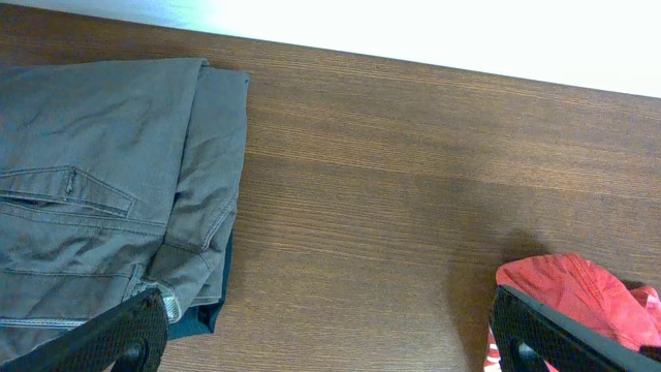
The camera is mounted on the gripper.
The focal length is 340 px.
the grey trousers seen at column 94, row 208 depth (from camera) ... 28.6 centimeters
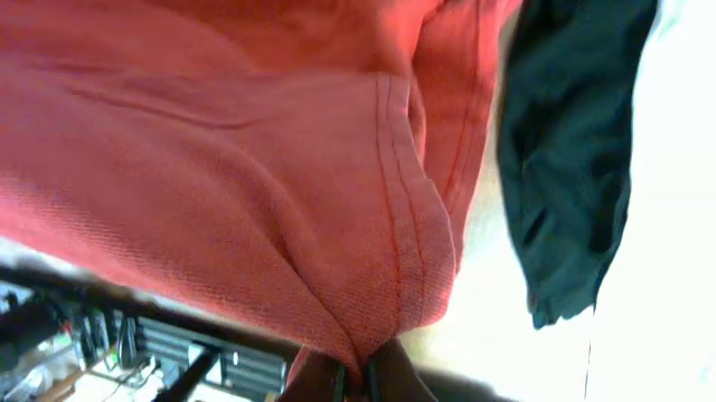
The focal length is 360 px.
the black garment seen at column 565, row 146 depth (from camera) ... 27.3 centimeters
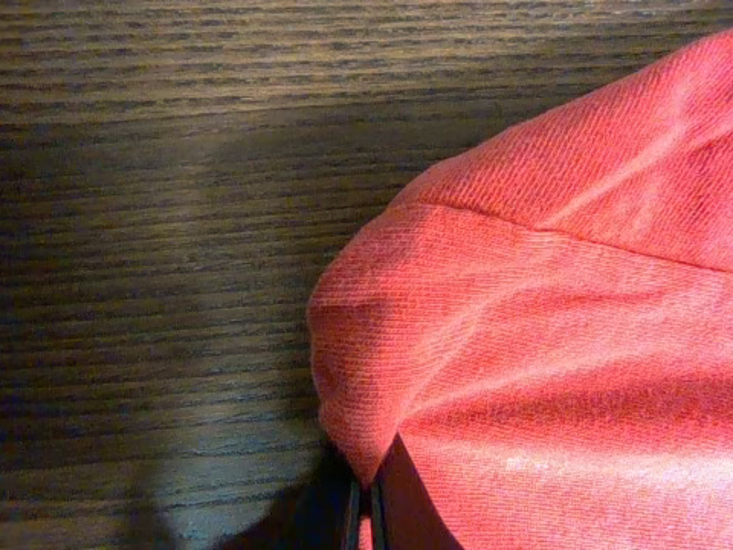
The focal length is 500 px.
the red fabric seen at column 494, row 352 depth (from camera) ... 9.5 centimeters
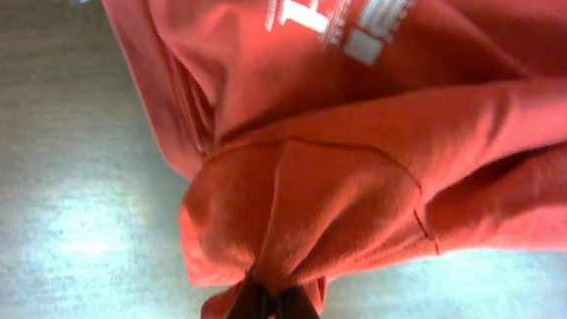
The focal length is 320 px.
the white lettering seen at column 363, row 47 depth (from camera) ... 15.6 centimeters
